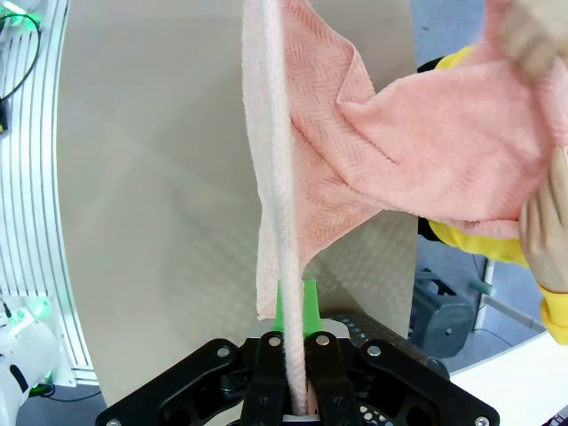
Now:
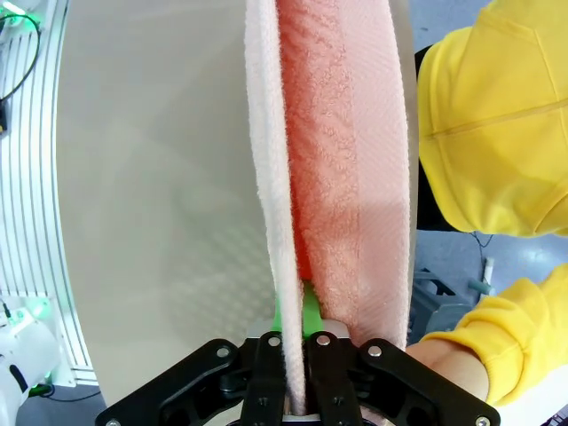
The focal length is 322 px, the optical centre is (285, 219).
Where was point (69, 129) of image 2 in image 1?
[69, 128]
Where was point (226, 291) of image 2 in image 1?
[226, 291]
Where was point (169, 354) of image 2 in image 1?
[170, 354]
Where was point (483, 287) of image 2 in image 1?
[484, 287]
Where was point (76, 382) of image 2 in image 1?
[77, 382]
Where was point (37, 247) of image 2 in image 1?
[38, 246]
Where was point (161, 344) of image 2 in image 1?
[161, 344]
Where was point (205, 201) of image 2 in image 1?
[205, 201]
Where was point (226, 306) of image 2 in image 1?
[226, 306]
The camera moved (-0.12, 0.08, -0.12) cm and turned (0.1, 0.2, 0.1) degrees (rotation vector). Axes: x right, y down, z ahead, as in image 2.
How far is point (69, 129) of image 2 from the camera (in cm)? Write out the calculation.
Match in image 1: (69, 128)
Lens distortion: too large to triangulate
Estimated depth ≈ 40.4 cm
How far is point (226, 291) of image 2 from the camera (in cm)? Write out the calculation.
Match in image 1: (226, 291)
Lens distortion: small
Without the rotation = (226, 291) rotated by (-0.1, -0.2, -0.1) degrees = (225, 292)
Disparity in x = 225 - 226 = -1 px, too small to triangulate
Estimated depth ≈ 49.1 cm
